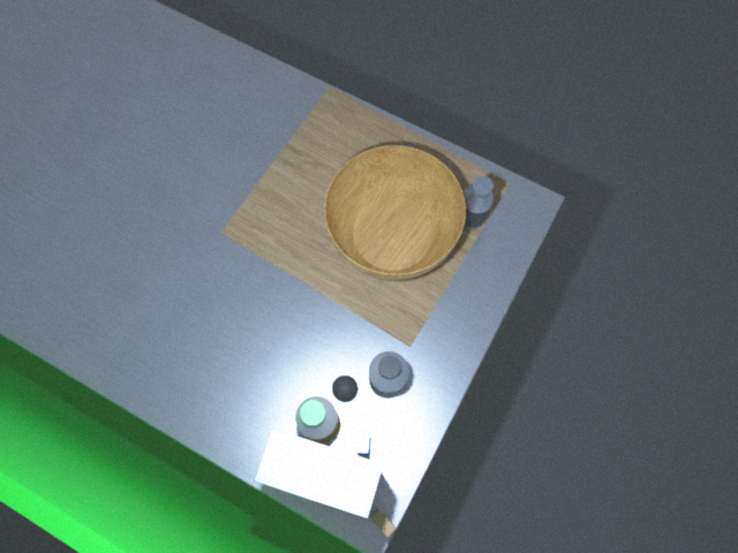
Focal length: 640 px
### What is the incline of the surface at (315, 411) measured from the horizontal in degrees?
0

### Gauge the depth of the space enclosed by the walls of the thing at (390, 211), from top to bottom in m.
0.10

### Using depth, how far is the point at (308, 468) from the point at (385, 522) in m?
0.19

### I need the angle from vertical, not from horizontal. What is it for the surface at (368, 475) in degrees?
90

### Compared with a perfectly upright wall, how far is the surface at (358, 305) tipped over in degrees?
90

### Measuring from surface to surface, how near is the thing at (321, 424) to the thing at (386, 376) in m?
0.06

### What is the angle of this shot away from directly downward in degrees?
18

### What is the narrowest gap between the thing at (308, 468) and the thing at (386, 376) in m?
0.10

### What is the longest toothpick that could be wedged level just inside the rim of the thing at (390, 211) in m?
0.20

